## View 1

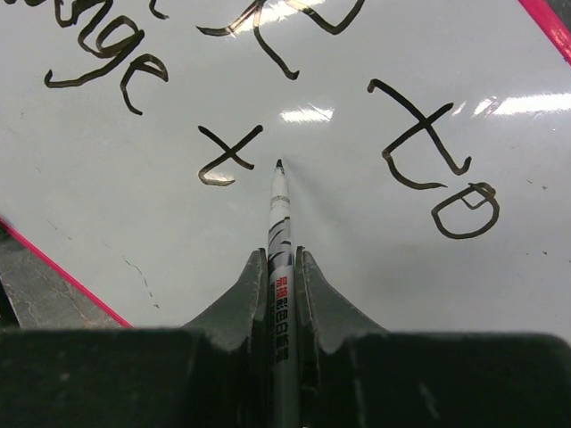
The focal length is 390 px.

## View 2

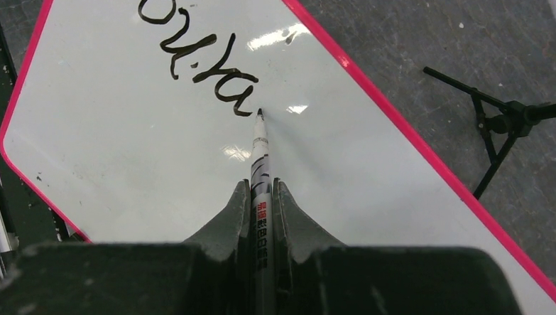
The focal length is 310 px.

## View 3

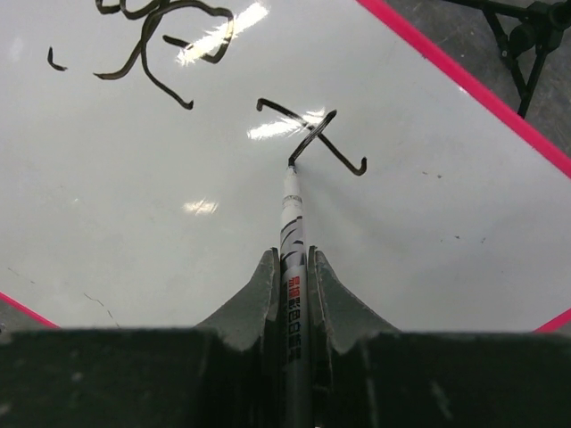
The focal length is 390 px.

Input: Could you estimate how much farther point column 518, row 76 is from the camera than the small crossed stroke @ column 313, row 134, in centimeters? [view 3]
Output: 16.5 centimeters
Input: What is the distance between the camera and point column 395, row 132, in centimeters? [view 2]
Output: 17.1 centimeters
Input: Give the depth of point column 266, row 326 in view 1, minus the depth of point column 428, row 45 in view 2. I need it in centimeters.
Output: -33.8 centimeters
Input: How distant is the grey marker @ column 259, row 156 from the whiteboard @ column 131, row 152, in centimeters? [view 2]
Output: 13.4 centimeters
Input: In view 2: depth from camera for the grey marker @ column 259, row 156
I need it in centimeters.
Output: 15.3 centimeters
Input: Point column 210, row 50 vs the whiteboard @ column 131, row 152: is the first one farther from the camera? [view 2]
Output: no
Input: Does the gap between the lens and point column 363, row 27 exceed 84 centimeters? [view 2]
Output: no
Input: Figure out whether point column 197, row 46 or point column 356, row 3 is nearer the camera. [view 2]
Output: point column 197, row 46
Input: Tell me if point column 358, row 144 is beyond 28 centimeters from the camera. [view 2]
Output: no
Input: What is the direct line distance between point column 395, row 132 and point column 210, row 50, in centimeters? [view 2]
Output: 11.9 centimeters
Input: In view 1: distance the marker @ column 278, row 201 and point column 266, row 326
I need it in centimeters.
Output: 8.8 centimeters
